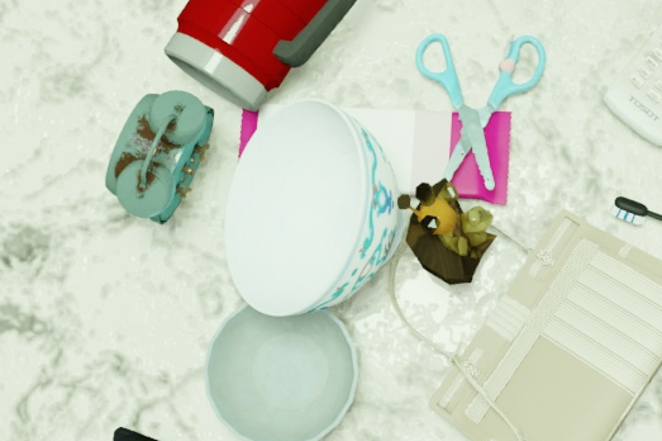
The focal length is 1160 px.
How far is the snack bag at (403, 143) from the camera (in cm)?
83.7
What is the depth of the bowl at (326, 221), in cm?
78.0
